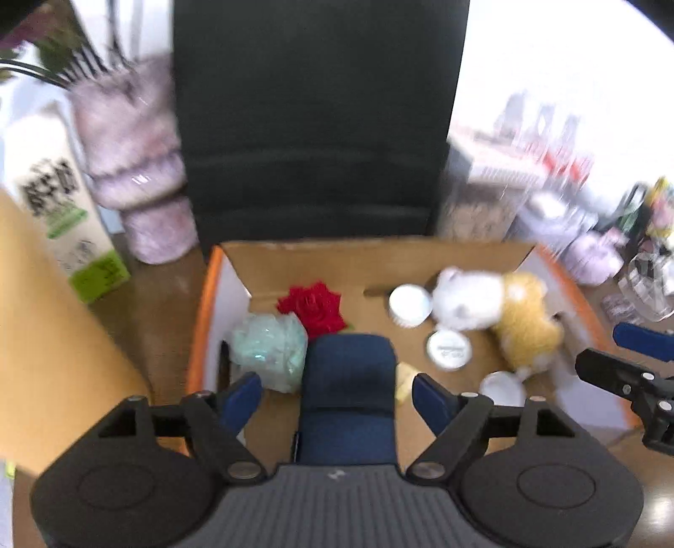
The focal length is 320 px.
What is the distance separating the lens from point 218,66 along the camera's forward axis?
0.188 metres

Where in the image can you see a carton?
(63, 219)

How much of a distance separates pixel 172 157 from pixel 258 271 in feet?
0.475

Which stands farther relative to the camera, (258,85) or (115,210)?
(115,210)

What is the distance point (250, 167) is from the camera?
265 mm

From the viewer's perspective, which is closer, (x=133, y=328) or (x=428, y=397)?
(x=428, y=397)

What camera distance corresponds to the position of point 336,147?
259 mm

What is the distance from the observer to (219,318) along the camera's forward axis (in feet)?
0.715

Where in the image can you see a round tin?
(449,349)

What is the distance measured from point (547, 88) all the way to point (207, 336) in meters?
0.507

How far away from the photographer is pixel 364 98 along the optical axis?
0.734ft

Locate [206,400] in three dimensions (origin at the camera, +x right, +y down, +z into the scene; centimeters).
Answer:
(-4.5, 3.3, 9.7)

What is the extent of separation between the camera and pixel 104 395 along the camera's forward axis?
0.502ft

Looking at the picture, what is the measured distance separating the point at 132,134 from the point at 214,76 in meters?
0.091

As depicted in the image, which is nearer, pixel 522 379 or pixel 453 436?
pixel 453 436

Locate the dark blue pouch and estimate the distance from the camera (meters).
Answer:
[349, 379], 0.221 meters

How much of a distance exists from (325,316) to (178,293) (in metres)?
0.167

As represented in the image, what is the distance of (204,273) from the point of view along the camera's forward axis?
1.064ft

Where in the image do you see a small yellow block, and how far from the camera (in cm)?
(404, 379), 24.2 cm

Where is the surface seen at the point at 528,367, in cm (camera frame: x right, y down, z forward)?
(16.7, 5.5, 23.4)

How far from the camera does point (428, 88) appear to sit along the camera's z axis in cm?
21.4

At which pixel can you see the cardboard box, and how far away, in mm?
(320,252), 270 mm

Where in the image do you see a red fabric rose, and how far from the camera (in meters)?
[314, 309], 0.259 meters
